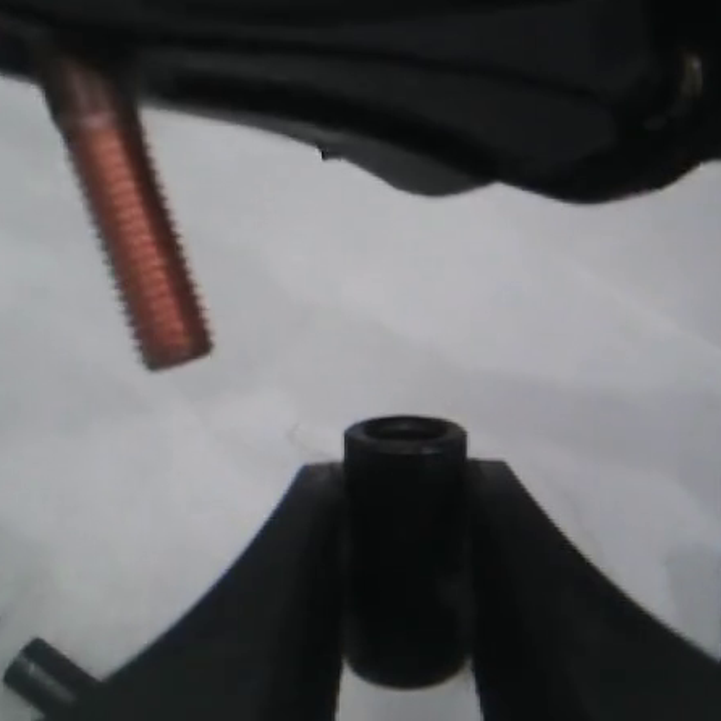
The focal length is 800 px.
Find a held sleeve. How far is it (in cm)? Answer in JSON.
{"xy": [406, 495], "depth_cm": 10.4}
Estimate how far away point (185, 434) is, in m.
0.375
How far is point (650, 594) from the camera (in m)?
0.430
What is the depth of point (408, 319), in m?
0.505
